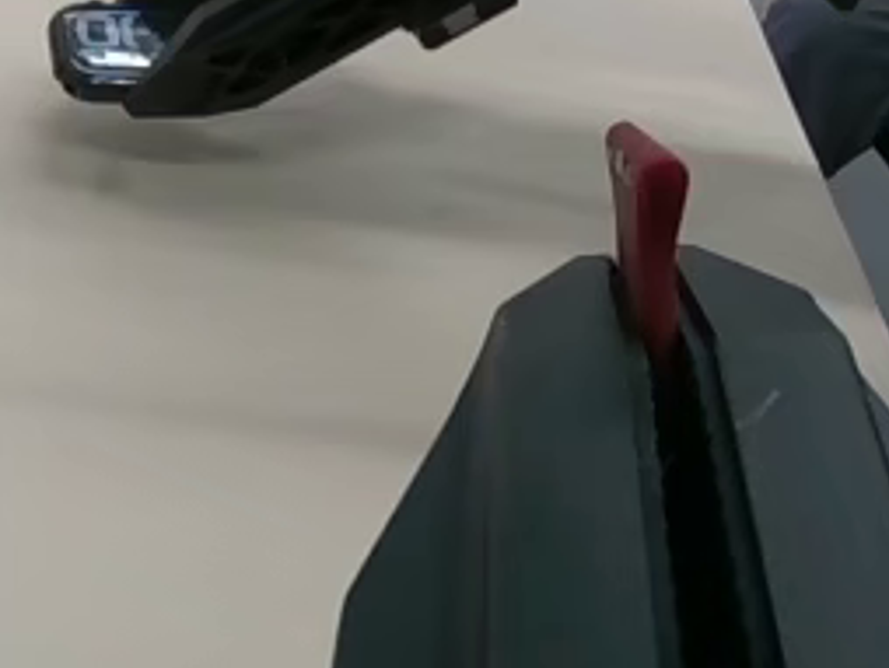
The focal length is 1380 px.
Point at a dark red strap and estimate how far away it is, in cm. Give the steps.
Location: (645, 166)
Edges: (645, 135), (665, 351)
Size in pixels = sqrt((665 - 645)^2 + (351 - 135)^2) = 217 px
Actual size: about 1.3 cm
Depth = focal length * actual size / size in pixels = 1380 * 1.3 / 217 = 8.3 cm
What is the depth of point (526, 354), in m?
0.079
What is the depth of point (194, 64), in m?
0.334
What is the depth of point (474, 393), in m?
0.078
